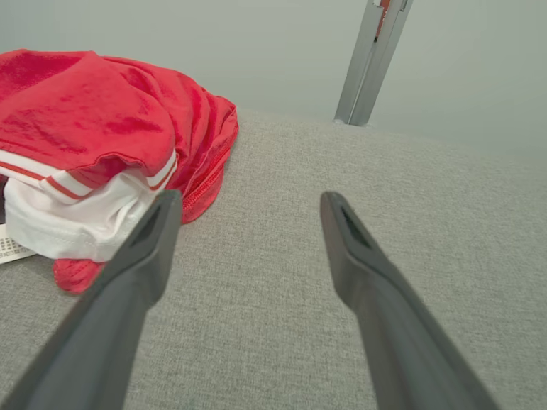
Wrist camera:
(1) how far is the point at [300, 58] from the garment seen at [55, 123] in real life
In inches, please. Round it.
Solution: 22 inches
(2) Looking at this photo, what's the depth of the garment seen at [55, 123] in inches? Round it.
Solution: 8 inches
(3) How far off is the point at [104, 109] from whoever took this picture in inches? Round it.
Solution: 8 inches
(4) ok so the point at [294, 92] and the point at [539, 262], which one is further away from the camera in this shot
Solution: The point at [294, 92]
